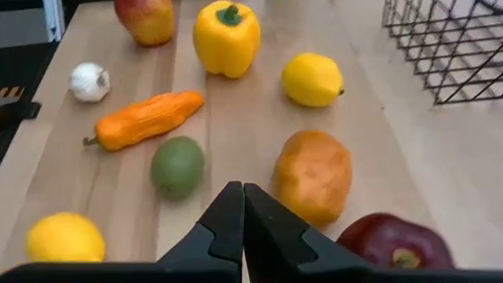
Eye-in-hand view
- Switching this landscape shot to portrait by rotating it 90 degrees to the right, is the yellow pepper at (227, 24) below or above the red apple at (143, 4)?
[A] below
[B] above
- A
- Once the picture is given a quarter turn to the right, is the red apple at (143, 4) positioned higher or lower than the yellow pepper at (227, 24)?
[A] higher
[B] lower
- A
